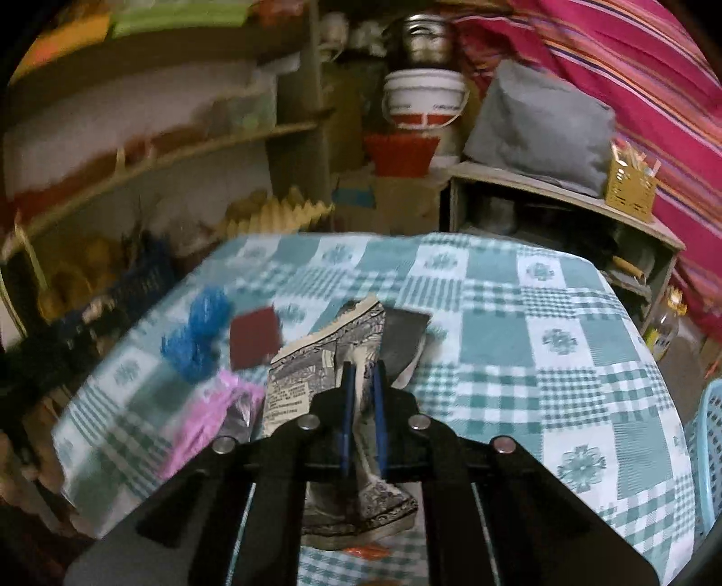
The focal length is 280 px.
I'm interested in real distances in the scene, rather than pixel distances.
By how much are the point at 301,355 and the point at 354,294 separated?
19.4 centimetres

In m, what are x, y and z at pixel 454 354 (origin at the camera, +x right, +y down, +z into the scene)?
(0.088, 0.056, 0.251)

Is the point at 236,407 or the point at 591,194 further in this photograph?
the point at 591,194

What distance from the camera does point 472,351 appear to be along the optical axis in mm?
252

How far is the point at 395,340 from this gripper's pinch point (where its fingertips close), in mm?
94

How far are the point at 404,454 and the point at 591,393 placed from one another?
0.24 m

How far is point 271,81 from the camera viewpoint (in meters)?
0.62

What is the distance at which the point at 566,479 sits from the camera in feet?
0.42

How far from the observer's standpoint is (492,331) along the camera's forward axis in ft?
0.89

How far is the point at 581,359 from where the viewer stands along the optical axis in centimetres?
21.8

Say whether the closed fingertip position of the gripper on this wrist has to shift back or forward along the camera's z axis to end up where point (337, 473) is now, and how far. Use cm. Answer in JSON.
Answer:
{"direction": "back", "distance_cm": 6.5}

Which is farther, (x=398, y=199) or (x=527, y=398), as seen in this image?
(x=398, y=199)

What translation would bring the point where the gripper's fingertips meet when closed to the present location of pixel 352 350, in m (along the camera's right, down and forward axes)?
(-0.006, -0.010, 0.006)

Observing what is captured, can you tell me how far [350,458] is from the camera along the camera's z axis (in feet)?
0.23

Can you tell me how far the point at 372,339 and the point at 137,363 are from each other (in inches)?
12.39

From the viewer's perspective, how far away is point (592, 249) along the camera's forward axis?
0.58 meters

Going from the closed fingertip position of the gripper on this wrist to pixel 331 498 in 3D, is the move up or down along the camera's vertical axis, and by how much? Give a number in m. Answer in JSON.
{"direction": "down", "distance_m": 0.042}

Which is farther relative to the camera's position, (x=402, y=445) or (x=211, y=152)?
(x=211, y=152)

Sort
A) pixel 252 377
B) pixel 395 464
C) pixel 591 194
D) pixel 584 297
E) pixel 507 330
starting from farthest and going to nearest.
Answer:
pixel 591 194 > pixel 584 297 > pixel 507 330 > pixel 252 377 > pixel 395 464

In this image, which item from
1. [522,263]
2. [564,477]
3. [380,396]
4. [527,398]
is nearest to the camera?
[380,396]

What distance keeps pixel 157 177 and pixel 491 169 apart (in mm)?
967

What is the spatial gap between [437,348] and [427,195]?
0.50 metres

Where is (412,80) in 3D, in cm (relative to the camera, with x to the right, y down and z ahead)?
(16.4, -70.4, 69.7)

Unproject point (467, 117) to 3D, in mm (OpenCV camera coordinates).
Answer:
(377, -640, 795)

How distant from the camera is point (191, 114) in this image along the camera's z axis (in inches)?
21.01

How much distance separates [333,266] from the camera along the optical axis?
404 millimetres

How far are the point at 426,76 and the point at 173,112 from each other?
764 millimetres
